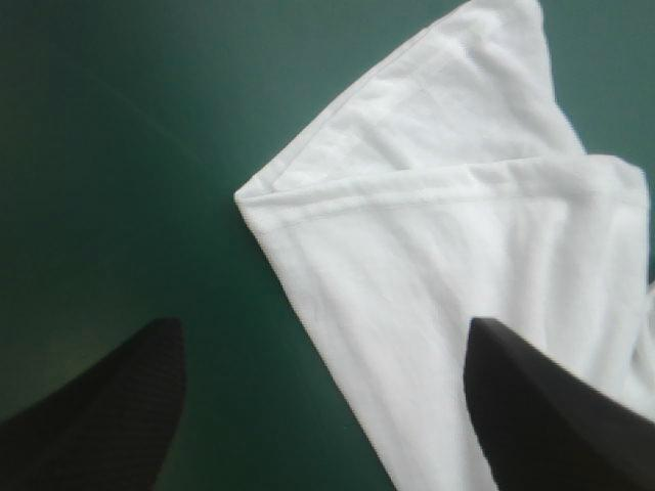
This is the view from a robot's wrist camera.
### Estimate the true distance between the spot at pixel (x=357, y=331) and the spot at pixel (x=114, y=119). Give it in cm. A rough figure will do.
16

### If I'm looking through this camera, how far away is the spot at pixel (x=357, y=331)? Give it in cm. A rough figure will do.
26

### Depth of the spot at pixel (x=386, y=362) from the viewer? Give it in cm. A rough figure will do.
26

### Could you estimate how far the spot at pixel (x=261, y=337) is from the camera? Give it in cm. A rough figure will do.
26

